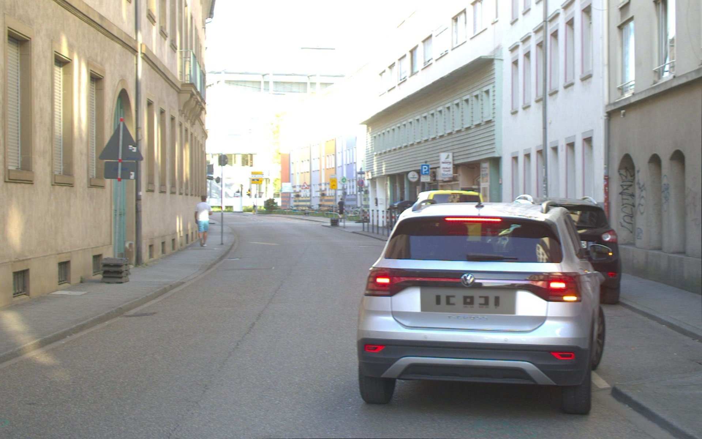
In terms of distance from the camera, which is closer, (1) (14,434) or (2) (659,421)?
(1) (14,434)

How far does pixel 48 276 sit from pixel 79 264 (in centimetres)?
229

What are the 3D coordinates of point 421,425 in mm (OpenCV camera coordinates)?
(497, 1433, 8605)

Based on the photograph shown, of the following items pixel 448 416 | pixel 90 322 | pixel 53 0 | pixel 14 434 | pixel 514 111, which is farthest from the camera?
pixel 514 111

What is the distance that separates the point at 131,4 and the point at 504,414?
64.5 ft

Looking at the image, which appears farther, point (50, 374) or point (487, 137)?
point (487, 137)

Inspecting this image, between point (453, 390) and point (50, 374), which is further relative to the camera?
point (50, 374)

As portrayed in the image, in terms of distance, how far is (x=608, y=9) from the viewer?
28678mm

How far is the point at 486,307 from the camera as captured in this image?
28.5ft

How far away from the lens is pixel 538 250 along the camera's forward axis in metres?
8.76

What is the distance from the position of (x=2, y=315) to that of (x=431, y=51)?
45.9 m

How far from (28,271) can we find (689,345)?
1011 cm

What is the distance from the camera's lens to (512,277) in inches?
343

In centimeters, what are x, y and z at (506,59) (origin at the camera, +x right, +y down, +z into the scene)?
(542, -530, 4307)

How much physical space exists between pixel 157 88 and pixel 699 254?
1450 cm

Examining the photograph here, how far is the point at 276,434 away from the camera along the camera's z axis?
8.09 m

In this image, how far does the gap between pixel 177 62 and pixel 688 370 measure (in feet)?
78.5

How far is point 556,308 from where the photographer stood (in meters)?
8.70

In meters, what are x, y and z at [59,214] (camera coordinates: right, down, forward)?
(-4.78, -0.02, 20.72)

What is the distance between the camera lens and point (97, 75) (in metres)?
23.6

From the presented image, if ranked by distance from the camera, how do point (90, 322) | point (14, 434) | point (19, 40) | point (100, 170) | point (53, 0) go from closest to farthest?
point (14, 434)
point (90, 322)
point (19, 40)
point (53, 0)
point (100, 170)

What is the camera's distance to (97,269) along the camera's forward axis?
23691 millimetres

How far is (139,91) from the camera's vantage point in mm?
28065
